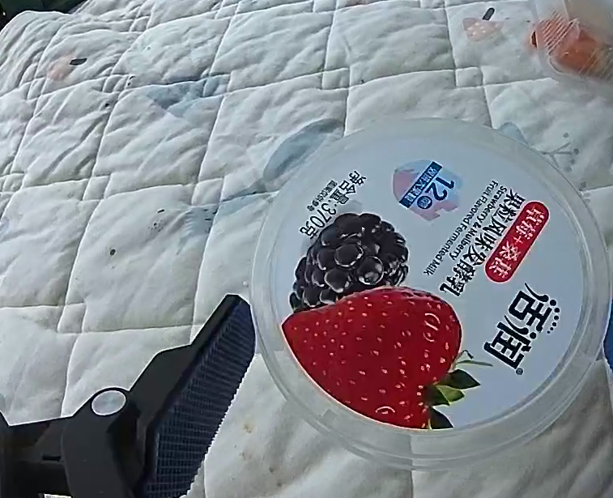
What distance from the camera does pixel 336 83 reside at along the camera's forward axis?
269 millimetres

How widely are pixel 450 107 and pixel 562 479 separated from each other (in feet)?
0.61

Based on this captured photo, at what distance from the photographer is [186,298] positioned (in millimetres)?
221

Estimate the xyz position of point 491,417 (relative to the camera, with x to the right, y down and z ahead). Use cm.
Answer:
(3.7, 3.7, 9.7)

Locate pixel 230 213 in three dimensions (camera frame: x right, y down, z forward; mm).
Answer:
(-37, -16, 239)

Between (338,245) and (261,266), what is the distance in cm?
2.0

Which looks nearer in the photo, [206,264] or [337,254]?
[337,254]

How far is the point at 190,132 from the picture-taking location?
27.2 centimetres

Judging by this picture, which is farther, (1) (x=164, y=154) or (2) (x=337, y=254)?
(1) (x=164, y=154)

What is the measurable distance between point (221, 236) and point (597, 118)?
0.20 meters

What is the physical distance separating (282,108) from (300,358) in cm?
18.8

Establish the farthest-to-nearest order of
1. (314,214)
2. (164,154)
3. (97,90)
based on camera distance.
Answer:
(97,90), (164,154), (314,214)

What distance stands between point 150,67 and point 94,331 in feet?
0.58

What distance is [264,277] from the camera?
12.0cm

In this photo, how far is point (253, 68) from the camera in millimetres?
289

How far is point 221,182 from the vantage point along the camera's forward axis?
250 millimetres

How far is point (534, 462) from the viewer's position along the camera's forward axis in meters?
0.16

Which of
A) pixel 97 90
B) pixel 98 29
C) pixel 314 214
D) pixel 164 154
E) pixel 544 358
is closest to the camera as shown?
pixel 544 358

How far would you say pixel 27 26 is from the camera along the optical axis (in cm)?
34.0

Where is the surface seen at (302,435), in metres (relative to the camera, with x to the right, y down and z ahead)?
(-0.004, 0.071, 0.182)

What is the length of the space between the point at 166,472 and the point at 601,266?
103 mm

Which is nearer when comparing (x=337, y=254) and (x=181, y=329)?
(x=337, y=254)

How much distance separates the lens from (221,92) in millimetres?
284
